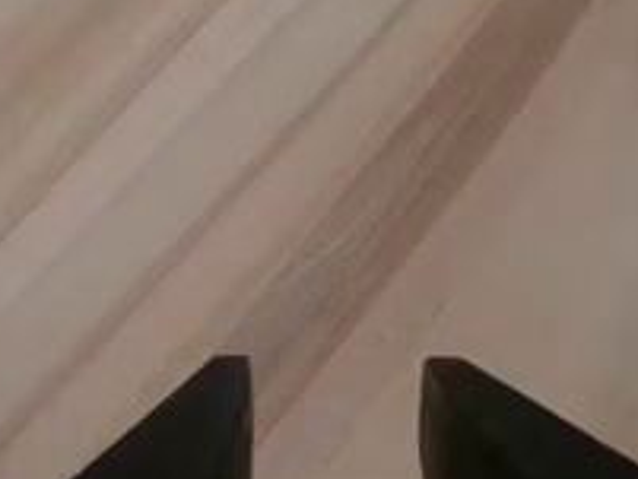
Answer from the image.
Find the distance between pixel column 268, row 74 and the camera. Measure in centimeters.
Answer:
28.0 cm
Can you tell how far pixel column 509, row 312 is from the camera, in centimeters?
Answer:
32.1 cm
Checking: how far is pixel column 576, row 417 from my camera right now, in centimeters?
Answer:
33.2 cm
